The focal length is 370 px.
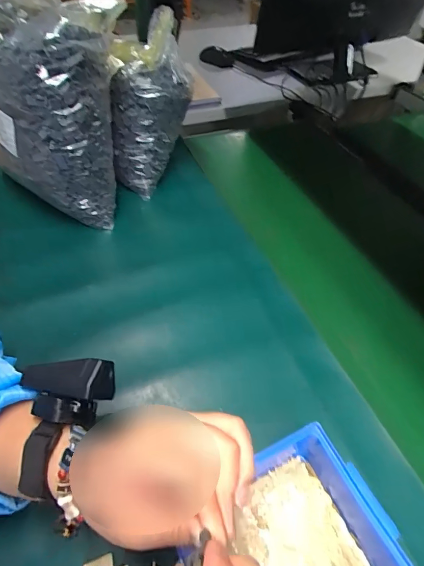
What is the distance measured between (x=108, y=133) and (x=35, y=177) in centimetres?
11.5

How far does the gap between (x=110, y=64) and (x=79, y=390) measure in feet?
1.490

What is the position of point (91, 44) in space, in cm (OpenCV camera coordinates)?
(-14.1, -28.1, 41.6)

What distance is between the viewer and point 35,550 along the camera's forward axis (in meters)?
0.323

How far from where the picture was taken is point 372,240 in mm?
610

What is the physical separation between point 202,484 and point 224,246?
0.369 m

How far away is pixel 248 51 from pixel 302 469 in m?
0.997

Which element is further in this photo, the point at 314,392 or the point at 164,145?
the point at 164,145

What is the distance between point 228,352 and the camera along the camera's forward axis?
1.394 feet

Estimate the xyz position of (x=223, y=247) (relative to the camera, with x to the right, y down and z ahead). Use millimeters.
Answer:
(17, -53, 536)

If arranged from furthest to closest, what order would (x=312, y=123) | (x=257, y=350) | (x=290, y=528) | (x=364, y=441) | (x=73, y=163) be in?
(x=312, y=123) > (x=73, y=163) > (x=257, y=350) > (x=364, y=441) > (x=290, y=528)

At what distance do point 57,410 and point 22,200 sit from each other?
1.371ft

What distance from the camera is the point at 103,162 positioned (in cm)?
49.9

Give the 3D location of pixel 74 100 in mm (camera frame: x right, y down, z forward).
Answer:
(-166, -220, 429)

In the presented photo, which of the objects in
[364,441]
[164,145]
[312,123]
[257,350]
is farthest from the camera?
[312,123]

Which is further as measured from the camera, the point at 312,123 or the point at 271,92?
the point at 271,92

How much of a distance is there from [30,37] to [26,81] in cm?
5.4

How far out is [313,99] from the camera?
0.851 metres

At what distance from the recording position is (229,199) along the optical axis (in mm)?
599

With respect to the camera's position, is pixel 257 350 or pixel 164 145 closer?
pixel 257 350

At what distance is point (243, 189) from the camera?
61.5 cm

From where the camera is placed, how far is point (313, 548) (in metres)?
0.296

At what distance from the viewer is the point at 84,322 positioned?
454 mm
